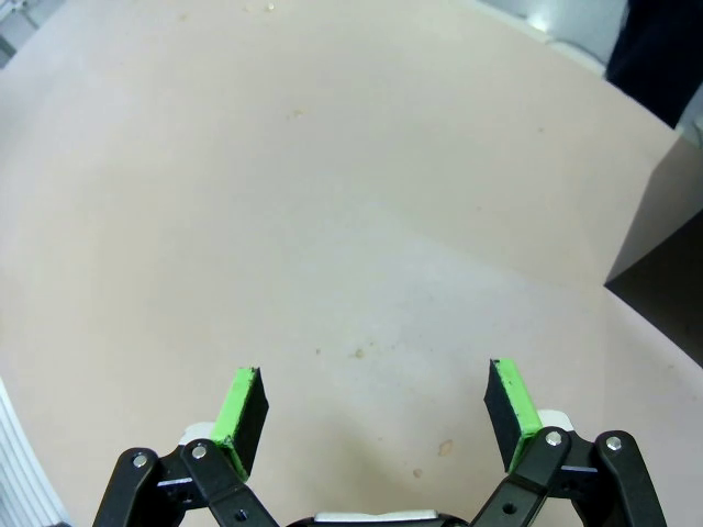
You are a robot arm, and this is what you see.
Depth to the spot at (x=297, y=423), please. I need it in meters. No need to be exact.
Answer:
Roughly 0.24 meters.
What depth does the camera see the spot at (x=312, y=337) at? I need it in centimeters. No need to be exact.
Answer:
Roughly 25 centimeters.
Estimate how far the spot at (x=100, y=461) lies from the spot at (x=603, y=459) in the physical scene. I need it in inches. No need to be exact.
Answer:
Roughly 13 inches.
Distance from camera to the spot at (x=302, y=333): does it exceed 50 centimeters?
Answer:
No.
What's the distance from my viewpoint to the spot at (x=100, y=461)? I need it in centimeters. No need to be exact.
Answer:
Roughly 25 centimeters.
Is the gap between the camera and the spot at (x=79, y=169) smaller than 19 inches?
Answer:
Yes.
